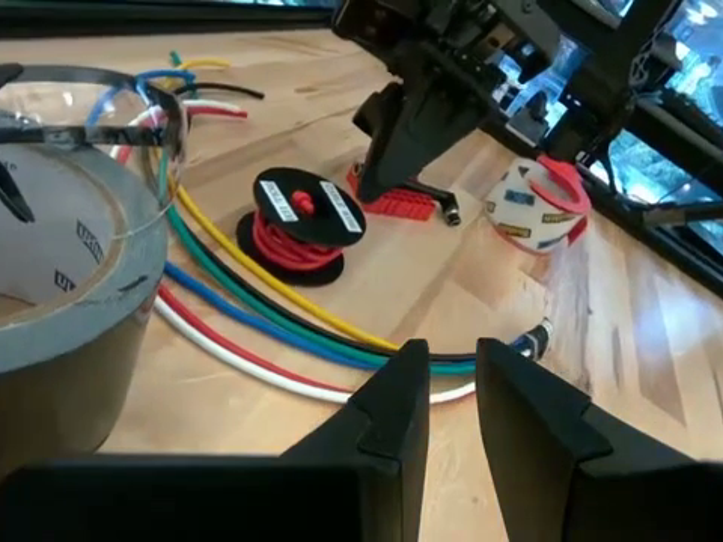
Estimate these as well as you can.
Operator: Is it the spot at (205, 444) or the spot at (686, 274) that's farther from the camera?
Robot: The spot at (686, 274).
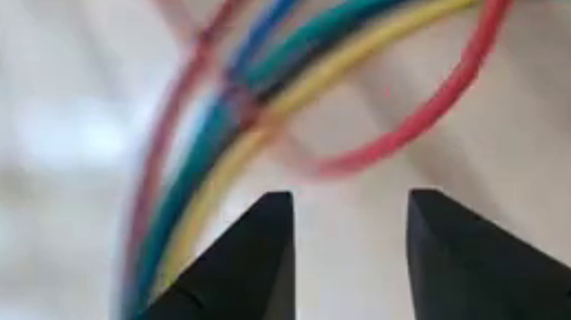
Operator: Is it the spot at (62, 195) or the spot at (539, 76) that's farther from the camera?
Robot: The spot at (62, 195).
